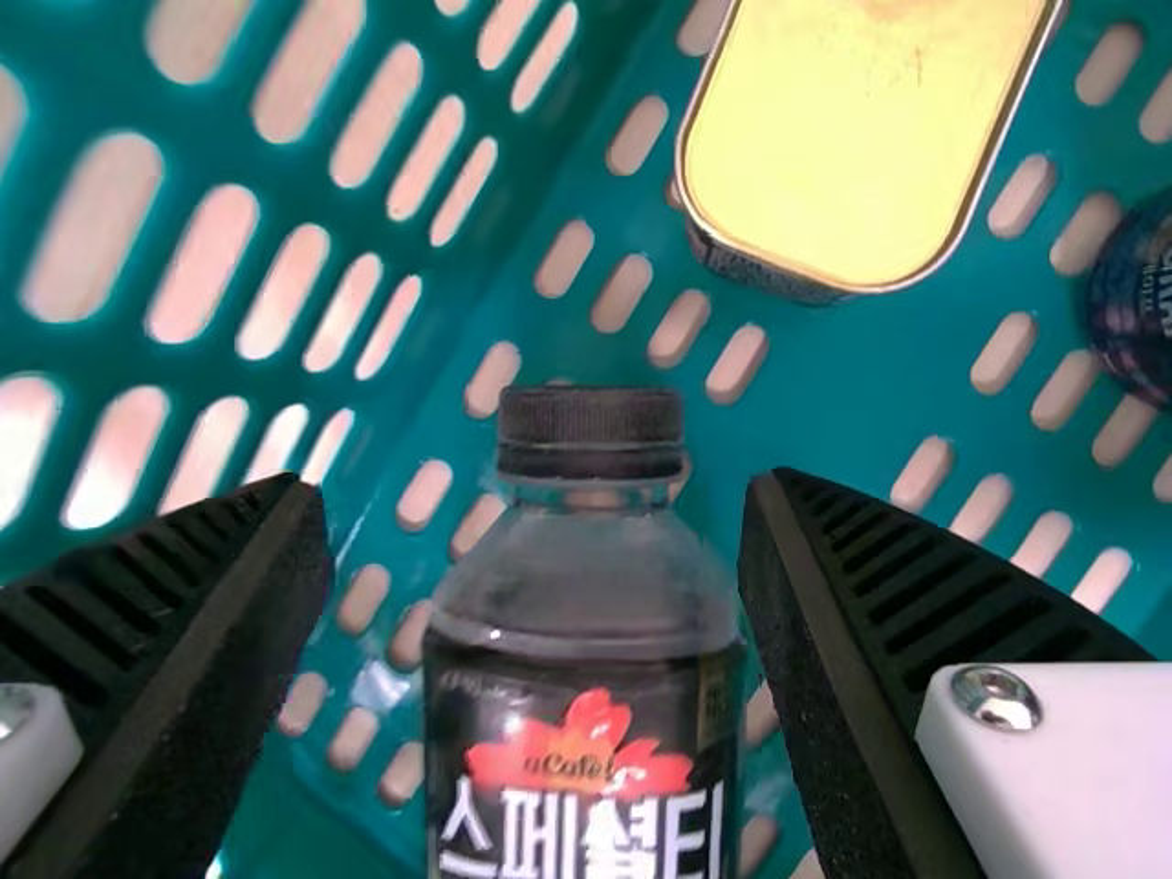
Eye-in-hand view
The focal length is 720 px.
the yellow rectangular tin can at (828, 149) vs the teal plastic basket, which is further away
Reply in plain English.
Ranking the yellow rectangular tin can at (828, 149) and the teal plastic basket by depth, the farther comes out as the yellow rectangular tin can.
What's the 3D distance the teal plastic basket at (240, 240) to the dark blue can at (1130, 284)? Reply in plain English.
In the real scene, the teal plastic basket at (240, 240) and the dark blue can at (1130, 284) are separated by 18.1 cm, point to point.
